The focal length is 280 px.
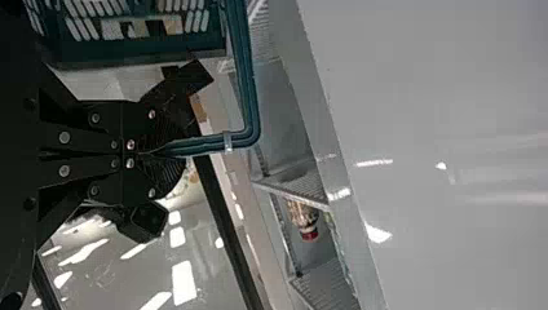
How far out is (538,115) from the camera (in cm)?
31.3

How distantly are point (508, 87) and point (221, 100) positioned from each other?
55.1 centimetres

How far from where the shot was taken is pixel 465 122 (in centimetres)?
26.1

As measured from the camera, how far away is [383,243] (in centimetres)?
21.8

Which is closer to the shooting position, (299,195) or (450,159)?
(450,159)

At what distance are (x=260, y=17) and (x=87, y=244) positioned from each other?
2.125 ft

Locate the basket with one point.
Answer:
(136, 51)

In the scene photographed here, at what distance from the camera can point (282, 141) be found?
73.6 cm

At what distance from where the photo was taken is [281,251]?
679 mm

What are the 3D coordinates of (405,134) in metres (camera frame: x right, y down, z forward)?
(0.107, -0.015, 0.229)

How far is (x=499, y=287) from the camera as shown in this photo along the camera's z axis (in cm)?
27.9

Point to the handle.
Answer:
[250,82]

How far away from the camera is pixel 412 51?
0.235 m

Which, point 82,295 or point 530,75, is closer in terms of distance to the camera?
point 530,75

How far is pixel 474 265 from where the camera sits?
0.865 feet

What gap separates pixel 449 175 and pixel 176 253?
641 millimetres

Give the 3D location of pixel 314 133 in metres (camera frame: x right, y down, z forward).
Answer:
(0.033, -0.016, 0.226)

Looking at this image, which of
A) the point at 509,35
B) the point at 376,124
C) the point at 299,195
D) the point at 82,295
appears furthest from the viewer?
the point at 82,295

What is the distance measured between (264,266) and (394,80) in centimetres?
59.3
